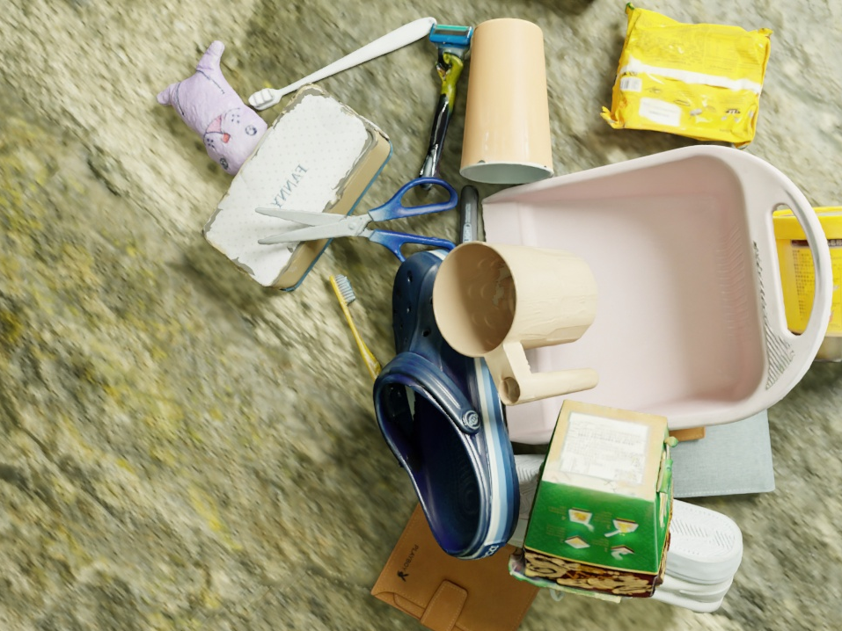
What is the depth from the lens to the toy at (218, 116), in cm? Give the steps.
Edges: (162, 90), (238, 171)
True span across the view ≈ 9.7 cm
Span in pixels = √((238 − 162)² + (171 − 90)²) = 111 px
Focal length ≈ 810 px
Depth = focal length × true span ÷ span in pixels = 810 × 9.7 ÷ 111 = 70.8 cm
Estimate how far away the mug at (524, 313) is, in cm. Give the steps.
Edges: (433, 312), (597, 312)
True span across the view ≈ 12.3 cm
Span in pixels = 597 − 433 = 164 px
Depth = focal length × true span ÷ span in pixels = 810 × 12.3 ÷ 164 = 60.8 cm
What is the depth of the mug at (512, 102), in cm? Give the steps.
Edges: (507, 18), (506, 183)
True span across the view ≈ 13.8 cm
Span in pixels = √((507 − 506)² + (183 − 18)²) = 165 px
Depth = focal length × true span ÷ span in pixels = 810 × 13.8 ÷ 165 = 67.7 cm
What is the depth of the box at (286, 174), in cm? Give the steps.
Edges: (353, 110), (240, 268)
True span across the view ≈ 16.8 cm
Span in pixels = √((353 − 240)² + (268 − 110)²) = 194 px
Depth = focal length × true span ÷ span in pixels = 810 × 16.8 ÷ 194 = 70.1 cm
